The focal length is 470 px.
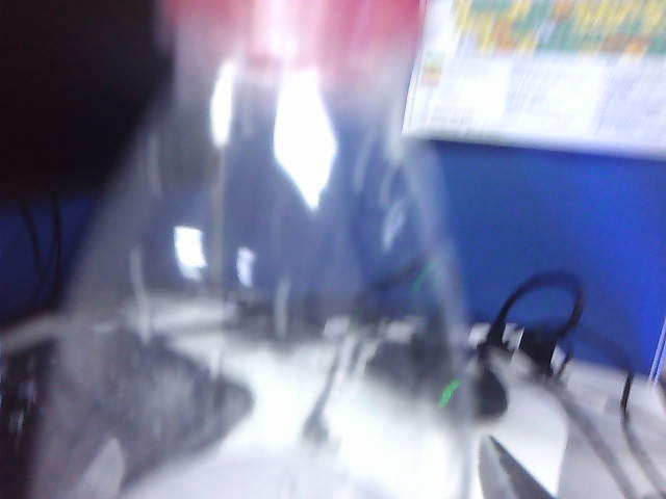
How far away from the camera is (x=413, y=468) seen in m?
0.292

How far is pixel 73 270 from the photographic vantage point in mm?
514

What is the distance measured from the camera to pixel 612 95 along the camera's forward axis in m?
0.481

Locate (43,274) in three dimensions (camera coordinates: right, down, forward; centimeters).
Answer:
(-30.1, 2.4, 47.9)

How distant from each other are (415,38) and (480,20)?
0.229 feet

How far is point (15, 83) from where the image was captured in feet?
0.859

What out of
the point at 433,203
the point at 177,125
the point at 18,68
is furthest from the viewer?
the point at 433,203

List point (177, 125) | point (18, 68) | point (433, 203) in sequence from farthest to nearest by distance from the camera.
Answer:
point (433, 203) > point (177, 125) > point (18, 68)

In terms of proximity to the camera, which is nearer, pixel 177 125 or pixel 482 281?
pixel 177 125

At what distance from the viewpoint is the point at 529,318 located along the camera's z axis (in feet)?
1.823

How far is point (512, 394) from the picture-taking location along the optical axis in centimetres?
38.4

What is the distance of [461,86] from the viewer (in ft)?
1.727

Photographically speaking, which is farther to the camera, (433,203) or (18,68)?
(433,203)

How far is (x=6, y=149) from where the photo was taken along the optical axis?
26.5 centimetres

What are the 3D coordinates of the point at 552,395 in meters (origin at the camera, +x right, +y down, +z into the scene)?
(0.173, 0.119, 0.391)

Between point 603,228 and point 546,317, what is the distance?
0.117 m

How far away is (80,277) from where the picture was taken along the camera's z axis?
1.716 ft

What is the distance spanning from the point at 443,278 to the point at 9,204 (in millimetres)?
445

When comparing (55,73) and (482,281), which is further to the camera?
(482,281)

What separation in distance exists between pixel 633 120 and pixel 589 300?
197mm

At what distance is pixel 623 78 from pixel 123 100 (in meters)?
0.464

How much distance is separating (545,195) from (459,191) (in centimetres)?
9.3

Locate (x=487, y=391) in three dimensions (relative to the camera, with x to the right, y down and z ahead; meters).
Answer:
(0.107, 0.103, 0.347)
